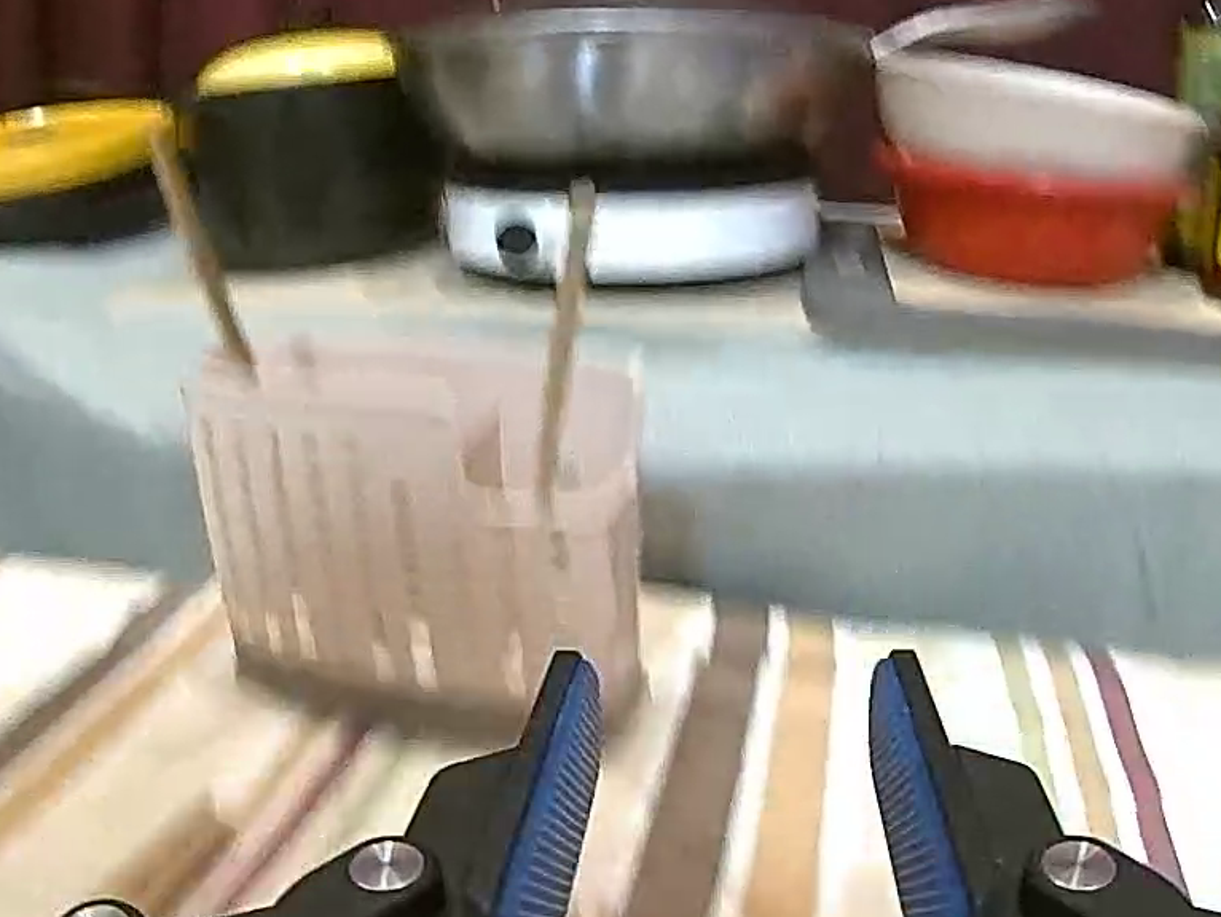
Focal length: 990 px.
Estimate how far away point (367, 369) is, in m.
0.379
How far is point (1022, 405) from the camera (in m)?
0.501
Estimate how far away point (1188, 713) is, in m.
0.385
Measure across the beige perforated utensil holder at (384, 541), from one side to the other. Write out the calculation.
Actual size: about 13.8 cm
Opposite edges: (414, 346), (414, 696)
Size in the image = 696 - 346 = 350 px
